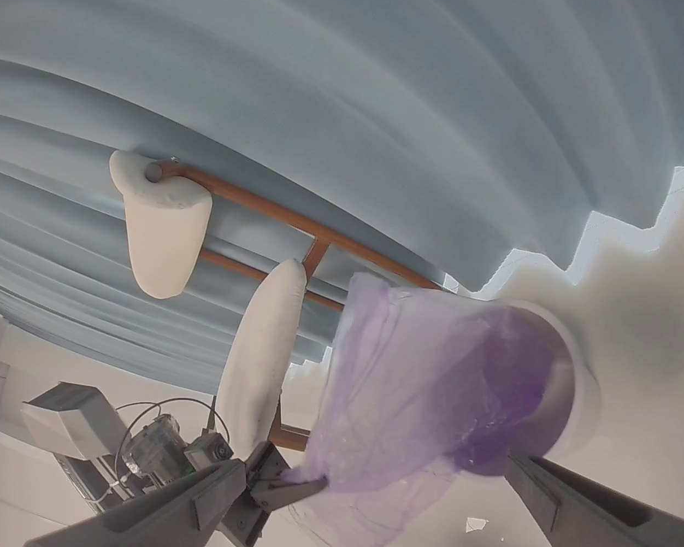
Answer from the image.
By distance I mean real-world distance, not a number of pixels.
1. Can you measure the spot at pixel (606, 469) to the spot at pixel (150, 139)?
Approx. 0.903 meters
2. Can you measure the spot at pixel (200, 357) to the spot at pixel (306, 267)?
Approx. 1.032 meters
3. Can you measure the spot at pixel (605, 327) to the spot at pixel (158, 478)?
Approx. 0.676 meters
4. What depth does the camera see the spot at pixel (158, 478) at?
Approx. 0.217 meters
